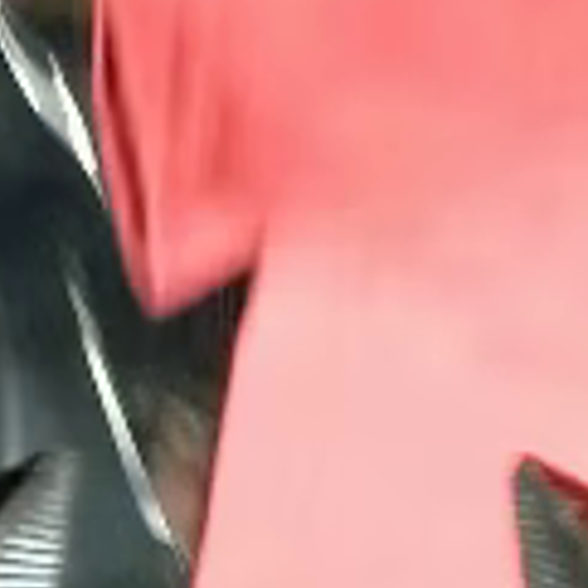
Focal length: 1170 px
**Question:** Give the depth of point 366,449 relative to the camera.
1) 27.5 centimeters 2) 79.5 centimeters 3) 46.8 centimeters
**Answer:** 1

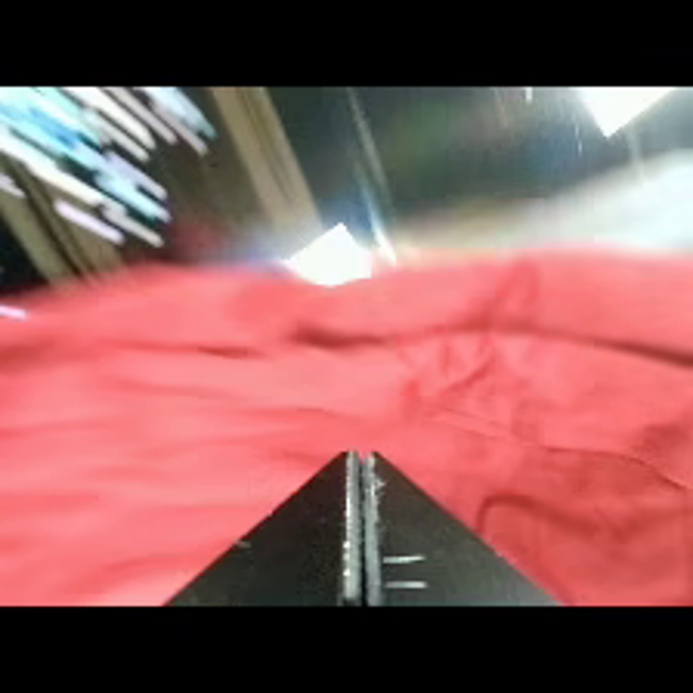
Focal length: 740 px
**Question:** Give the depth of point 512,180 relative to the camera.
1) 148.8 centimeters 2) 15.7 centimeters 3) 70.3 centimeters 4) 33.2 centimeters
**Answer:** 4

